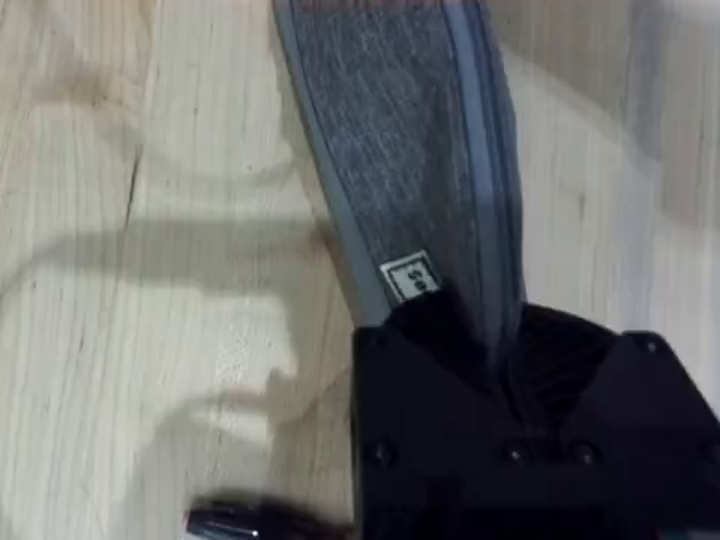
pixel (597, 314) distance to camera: 11 inches
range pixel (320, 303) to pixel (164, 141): 4 inches
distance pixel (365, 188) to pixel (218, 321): 4 inches
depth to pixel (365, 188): 8 inches
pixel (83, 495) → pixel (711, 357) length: 12 inches
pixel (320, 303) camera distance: 10 inches
